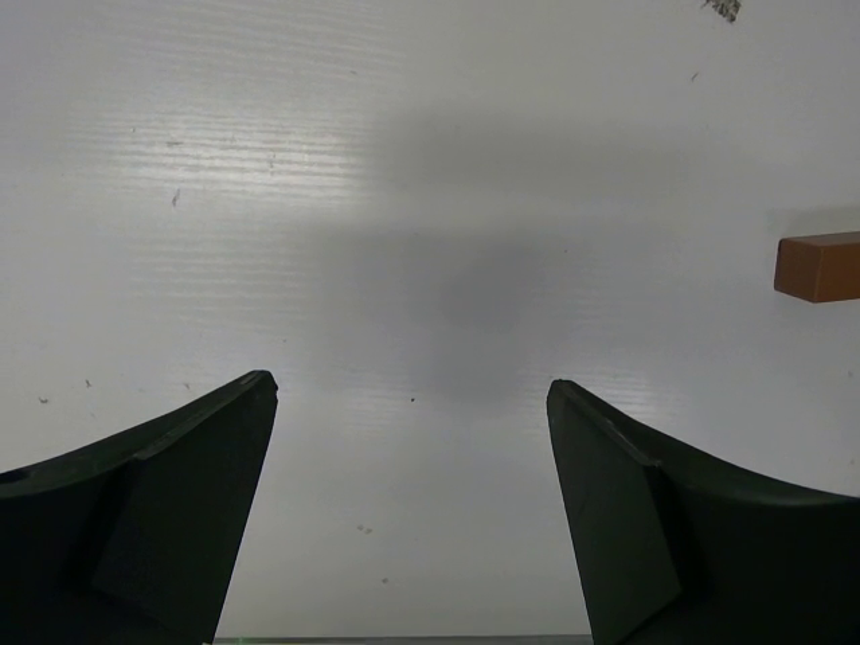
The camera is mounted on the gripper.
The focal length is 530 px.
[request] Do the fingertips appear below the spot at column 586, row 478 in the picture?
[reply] no
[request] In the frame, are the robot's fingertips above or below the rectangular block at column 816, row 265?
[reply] below
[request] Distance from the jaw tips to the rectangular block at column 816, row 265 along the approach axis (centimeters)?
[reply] 11.2
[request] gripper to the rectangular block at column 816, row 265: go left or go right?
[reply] right
